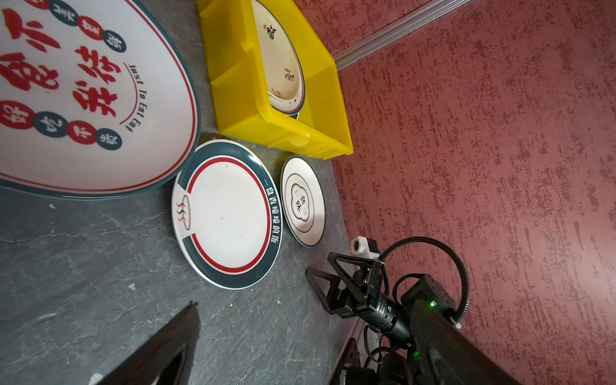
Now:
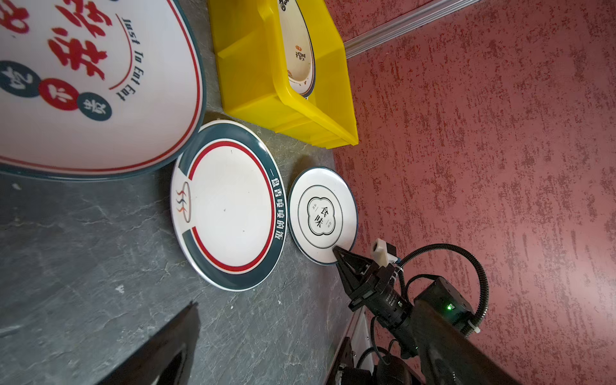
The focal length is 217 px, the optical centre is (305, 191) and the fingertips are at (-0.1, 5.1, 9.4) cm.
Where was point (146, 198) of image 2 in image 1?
[152, 211]
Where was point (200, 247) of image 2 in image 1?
[200, 251]
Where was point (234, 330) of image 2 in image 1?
[234, 326]
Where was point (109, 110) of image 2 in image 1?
[119, 141]
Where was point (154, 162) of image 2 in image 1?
[157, 180]
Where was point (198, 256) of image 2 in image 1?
[197, 259]
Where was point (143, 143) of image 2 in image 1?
[148, 165]
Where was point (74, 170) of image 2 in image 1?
[94, 191]
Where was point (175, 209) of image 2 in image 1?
[176, 218]
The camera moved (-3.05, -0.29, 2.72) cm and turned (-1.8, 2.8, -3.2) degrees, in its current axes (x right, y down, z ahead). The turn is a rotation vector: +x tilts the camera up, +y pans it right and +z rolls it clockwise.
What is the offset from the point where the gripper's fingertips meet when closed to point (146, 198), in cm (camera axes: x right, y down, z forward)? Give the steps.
Same point in image 1: (152, 211)
Lens distortion: small
Corrected for the turn = (152, 211) rotated by (1.8, -2.8, 3.2) degrees = (135, 196)
Parallax in x = 135 - 146 = -11 px
Pixels from centre = 135 - 305 = -170 px
Depth = (focal length · move right - pixels from centre · move ahead) / parallax = (217 · (-3.05) - (-170) · 2.72) / (-11) = (-661.85 - (-462.4)) / (-11) = -199.45 / (-11) = 18.1 cm
Right of the camera = (x - centre x) · depth / focal length = (146 - 305) · 18.1 / 217 = -13.3 cm
Down from the camera = (y - centre y) · depth / focal length = (198 - 191) · 18.1 / 217 = 0.6 cm
Offset = (right, down, depth) - fingertips = (-13.3, 0.6, 18.1) - (-0.1, 5.1, 9.4) = (-13.2, -4.5, 8.7) cm
Between the fingers? no
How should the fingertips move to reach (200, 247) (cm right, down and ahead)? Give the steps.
Same point in image 1: (200, 251)
Lens distortion: small
Corrected for the turn = (200, 251) rotated by (1.8, -2.8, 3.2) degrees = (184, 239)
Parallax in x = 184 - 200 = -16 px
Pixels from centre = 184 - 305 = -121 px
Depth = (focal length · move right - pixels from centre · move ahead) / parallax = (217 · (-3.05) - (-121) · 2.72) / (-16) = (-661.85 - (-329.12)) / (-16) = -332.73 / (-16) = 20.8 cm
Right of the camera ≈ -10.1 cm
Down from the camera ≈ 5.1 cm
Offset = (right, down, depth) - fingertips = (-10.1, 5.1, 20.8) - (-0.1, 5.1, 9.4) = (-10.0, 0.0, 11.4) cm
Between the fingers? no
